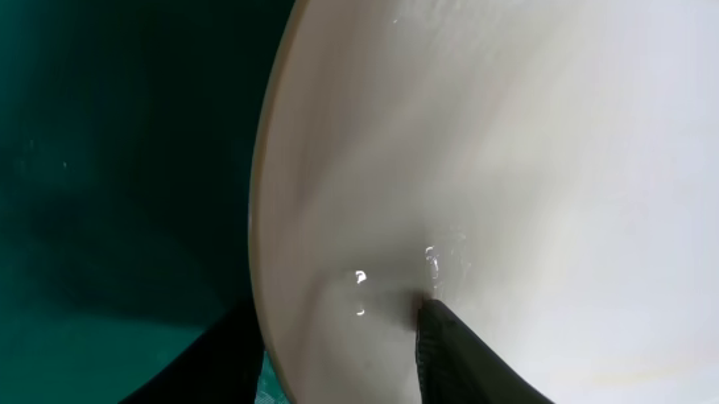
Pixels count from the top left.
the white plate near x=507, y=160 left-right relation to gripper: right
Image vertical correction to aim the jaws at the white plate near x=507, y=160: up
